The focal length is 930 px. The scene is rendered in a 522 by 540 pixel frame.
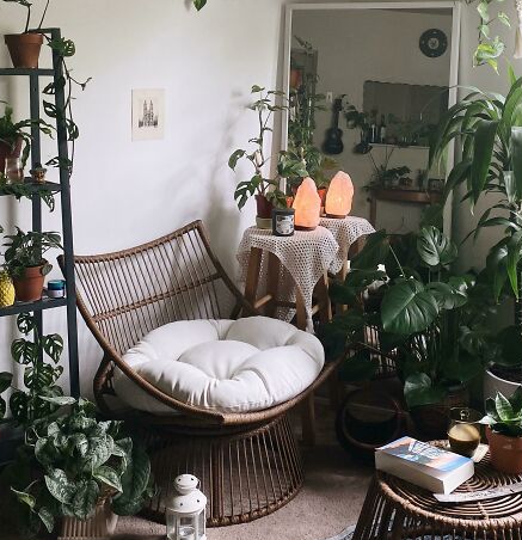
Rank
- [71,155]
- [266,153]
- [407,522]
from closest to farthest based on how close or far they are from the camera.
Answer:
[407,522]
[71,155]
[266,153]

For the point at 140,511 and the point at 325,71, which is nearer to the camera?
the point at 140,511

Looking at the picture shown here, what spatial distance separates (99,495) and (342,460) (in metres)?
0.98

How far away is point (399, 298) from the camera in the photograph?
2945 millimetres

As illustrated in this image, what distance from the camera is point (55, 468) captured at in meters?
2.69

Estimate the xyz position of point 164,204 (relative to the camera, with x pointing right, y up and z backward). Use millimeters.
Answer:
(-370, 250, -3573)

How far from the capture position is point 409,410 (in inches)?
128

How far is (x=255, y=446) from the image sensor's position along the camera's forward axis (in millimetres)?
3311

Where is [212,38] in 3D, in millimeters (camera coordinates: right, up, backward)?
(-189, 896, -3592)

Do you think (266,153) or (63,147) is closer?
(63,147)

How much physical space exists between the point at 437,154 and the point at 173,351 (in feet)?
3.65

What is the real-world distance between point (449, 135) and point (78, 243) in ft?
4.47

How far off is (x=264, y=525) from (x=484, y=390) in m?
0.89

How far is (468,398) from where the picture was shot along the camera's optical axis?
325cm

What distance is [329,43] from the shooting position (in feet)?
12.3

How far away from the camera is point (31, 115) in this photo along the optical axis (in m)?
3.11

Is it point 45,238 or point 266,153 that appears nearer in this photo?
point 45,238

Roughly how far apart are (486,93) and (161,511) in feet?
5.65

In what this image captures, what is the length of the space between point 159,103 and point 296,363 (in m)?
1.14

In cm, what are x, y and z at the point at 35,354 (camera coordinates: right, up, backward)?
(-73, -27, -303)

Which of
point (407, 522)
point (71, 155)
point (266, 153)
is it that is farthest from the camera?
point (266, 153)

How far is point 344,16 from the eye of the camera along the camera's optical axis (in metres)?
3.73

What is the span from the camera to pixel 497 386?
3.00 metres
